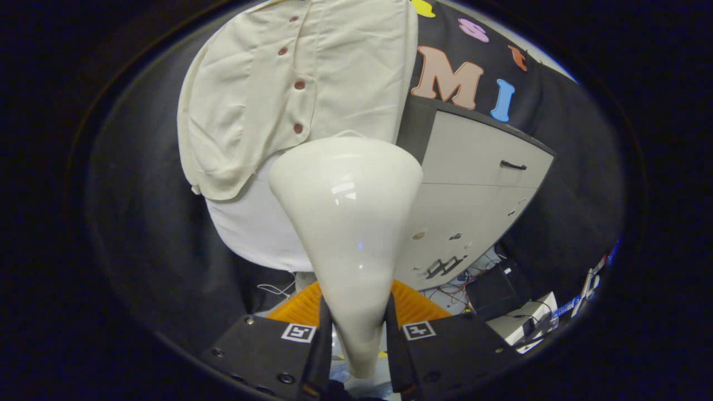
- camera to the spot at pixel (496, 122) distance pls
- 0.217m
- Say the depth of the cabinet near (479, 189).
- 0.341m
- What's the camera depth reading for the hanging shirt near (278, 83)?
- 0.168m
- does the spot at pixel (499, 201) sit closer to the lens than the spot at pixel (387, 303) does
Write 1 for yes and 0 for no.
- 0
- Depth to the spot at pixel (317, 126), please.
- 0.218m
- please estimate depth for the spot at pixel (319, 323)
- 0.078m
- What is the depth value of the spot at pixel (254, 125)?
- 0.200m
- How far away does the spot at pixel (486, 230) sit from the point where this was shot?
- 0.519m
